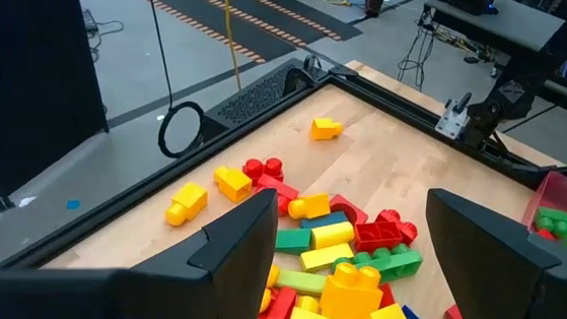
To get the green block located at (293, 239) farther from the gripper, should someone slide it right or left in the camera image?
(A) right
(B) left
(B) left
If the wrist camera were remounted upside down, on which side of the gripper would the green block located at (293, 239) show up in its photos, right or left?
(A) left
(B) right
(B) right
